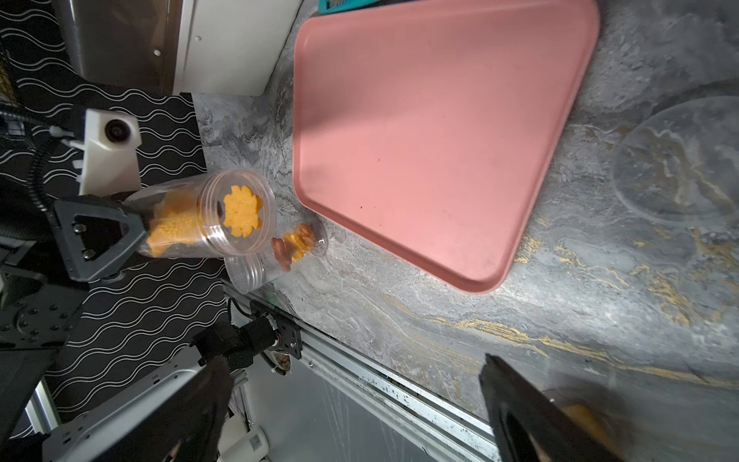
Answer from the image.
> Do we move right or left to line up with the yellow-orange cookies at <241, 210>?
Left
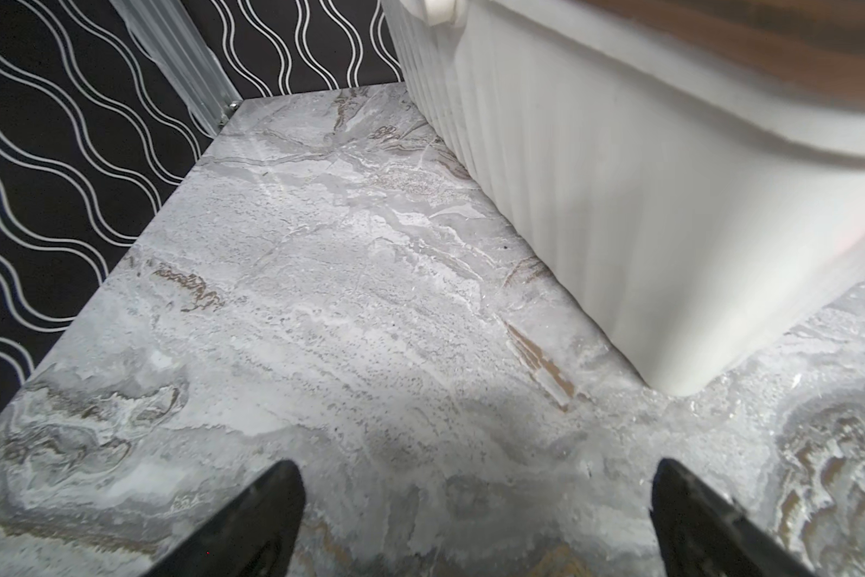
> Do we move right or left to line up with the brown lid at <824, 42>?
Right
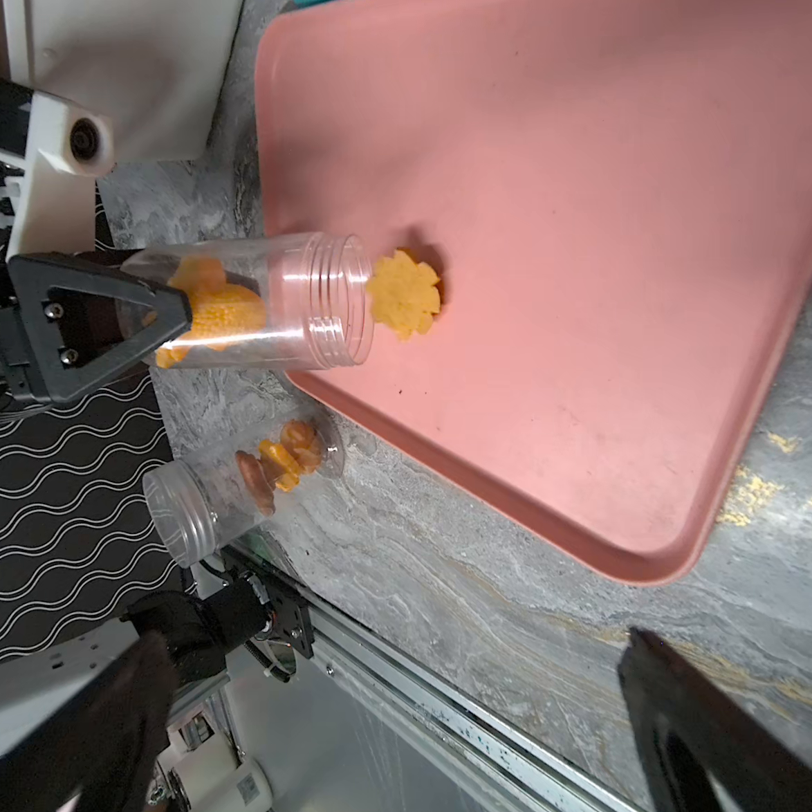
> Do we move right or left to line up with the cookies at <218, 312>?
Left
